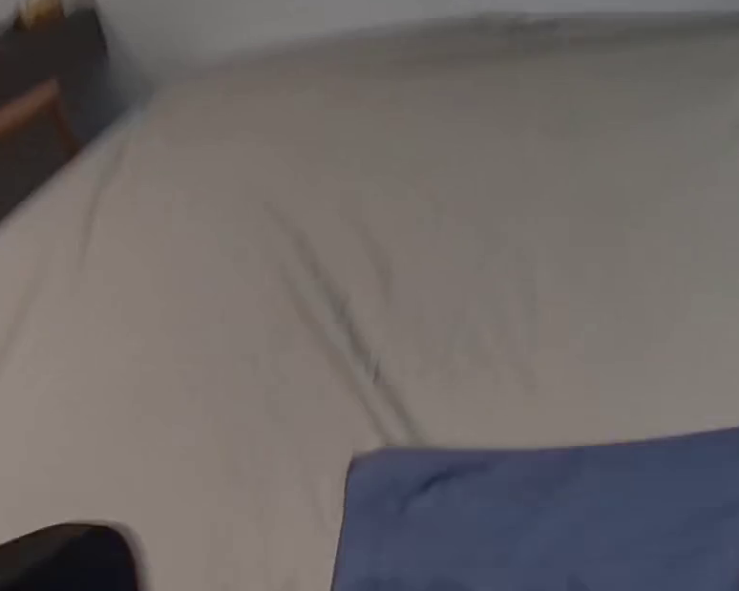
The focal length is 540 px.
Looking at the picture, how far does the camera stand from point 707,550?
204 millimetres

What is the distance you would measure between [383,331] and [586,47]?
0.728m

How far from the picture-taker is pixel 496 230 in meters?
0.441

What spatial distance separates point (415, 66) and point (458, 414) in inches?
28.49

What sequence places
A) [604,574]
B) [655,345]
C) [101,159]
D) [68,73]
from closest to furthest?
[604,574] → [655,345] → [101,159] → [68,73]

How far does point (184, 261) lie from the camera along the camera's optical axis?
0.502 metres

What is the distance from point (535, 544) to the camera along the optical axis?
0.235m

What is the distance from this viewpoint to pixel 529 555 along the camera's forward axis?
231 millimetres

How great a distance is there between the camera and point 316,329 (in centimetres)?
39.1

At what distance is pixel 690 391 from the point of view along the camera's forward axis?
0.277 metres

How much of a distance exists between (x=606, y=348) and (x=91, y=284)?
471mm

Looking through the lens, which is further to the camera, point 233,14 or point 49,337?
point 233,14

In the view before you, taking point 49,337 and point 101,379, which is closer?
point 101,379

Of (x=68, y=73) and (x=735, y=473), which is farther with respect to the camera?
(x=68, y=73)

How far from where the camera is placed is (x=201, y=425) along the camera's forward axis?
340 mm

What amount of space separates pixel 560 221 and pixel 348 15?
0.928m

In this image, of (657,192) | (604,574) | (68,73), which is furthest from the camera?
(68,73)

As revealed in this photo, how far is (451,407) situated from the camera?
31.2cm

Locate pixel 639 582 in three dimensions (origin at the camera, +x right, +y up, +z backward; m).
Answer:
(0.118, -0.134, -0.204)

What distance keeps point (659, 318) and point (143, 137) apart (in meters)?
0.831

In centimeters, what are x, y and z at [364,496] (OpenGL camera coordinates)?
(-0.5, -10.7, -27.8)

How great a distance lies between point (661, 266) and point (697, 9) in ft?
3.230

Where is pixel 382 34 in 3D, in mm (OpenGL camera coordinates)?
(16, 568, -1097)
